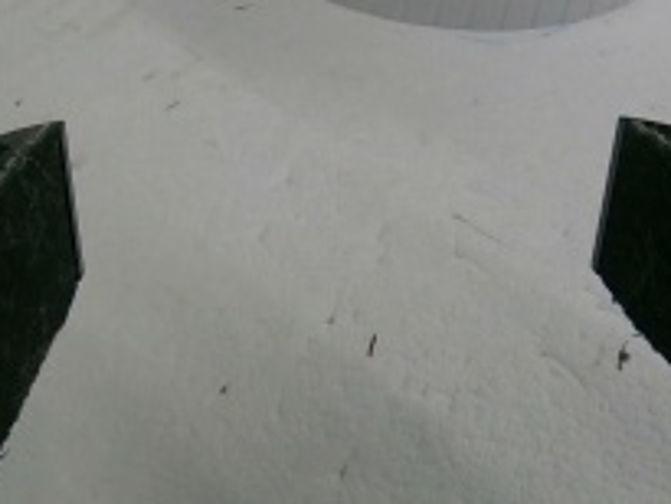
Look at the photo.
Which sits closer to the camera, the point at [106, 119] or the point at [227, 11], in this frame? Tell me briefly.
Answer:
Going with the point at [106, 119].
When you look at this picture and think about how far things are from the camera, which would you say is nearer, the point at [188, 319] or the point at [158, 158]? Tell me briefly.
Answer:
The point at [188, 319] is the nearer one.
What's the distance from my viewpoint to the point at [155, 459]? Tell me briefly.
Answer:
The point at [155, 459] sits about 5.5 in away.
